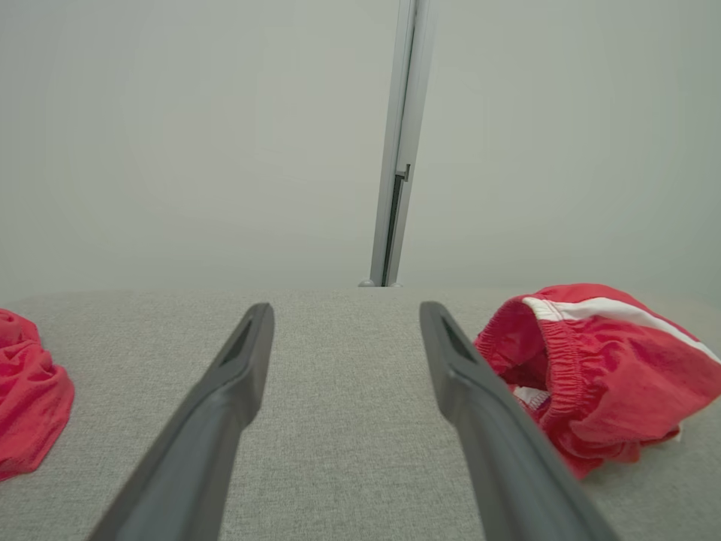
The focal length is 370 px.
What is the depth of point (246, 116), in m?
0.66
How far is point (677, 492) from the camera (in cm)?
24.0
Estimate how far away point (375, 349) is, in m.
0.36
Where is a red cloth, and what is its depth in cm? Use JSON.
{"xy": [607, 370], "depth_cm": 21.5}
